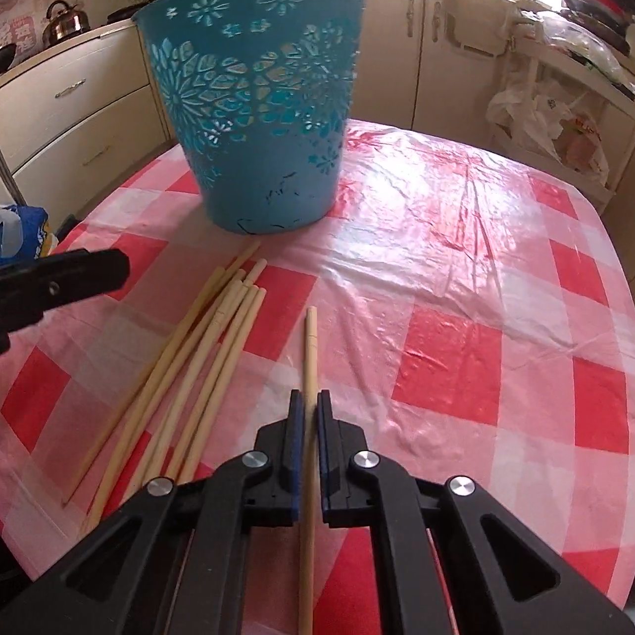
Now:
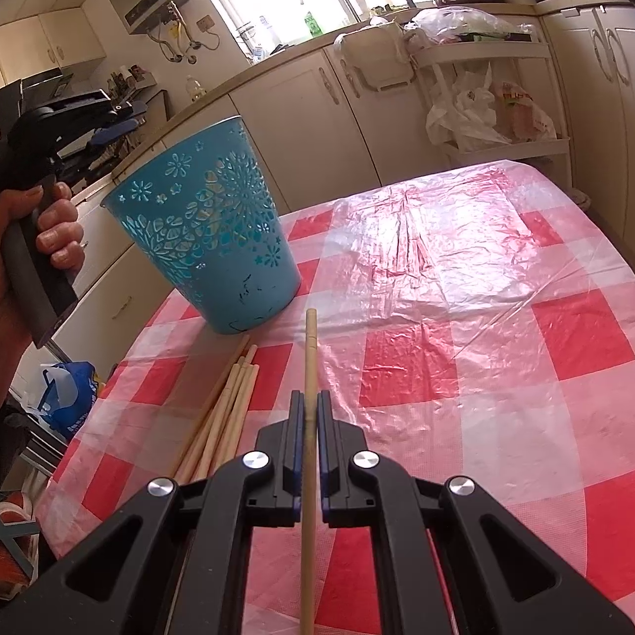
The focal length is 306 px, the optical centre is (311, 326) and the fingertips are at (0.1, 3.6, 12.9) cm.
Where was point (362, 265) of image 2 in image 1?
[415, 216]
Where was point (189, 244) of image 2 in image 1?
[238, 104]
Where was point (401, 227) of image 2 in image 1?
[463, 194]
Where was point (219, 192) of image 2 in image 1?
[312, 57]
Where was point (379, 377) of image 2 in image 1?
[420, 369]
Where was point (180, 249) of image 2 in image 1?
[222, 106]
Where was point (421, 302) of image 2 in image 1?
[478, 296]
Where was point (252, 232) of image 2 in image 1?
[323, 123]
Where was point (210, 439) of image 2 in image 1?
[189, 376]
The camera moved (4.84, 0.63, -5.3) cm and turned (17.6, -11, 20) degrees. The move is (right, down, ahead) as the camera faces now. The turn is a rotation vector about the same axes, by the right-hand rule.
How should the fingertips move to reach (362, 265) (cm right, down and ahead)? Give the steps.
Same point in image 1: (415, 216)
Lens distortion: significant, but it mostly cancels in the depth
Without the rotation = (415, 216) rotated by (-17.6, 11, -20) degrees = (445, 270)
Disparity in x = 445 − 362 = 83 px
Pixels from centre = 445 − 311 = 134 px
Depth = (focal length × move right − pixels from centre × move ahead) / disparity = (306 × 4.84 − 134 × (-5.3)) / 83 = (1481.04 − (-710.2)) / 83 = 2191.24 / 83 = 26.4 cm
Right of the camera ≈ 4.5 cm
Down from the camera ≈ -5.4 cm
From the fingertips = (right, down, depth) − fingertips = (4.5, -5.4, 26.4) − (0.1, 3.6, 12.9) = (4.4, -9.0, 13.5) cm
If I closed now, would that point be between the fingertips? no
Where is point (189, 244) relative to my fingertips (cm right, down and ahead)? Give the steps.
Same point in image 1: (238, 104)
Lens distortion: too large to triangulate
Depth by eye ≈ 19.6 cm
Right of the camera ≈ -8.5 cm
Down from the camera ≈ -5.8 cm
From the fingertips = (right, down, depth) − fingertips = (-8.5, -5.8, 19.6) − (0.1, 3.6, 12.9) = (-8.6, -9.4, 6.7) cm
If I closed now, would that point be between the fingertips? no
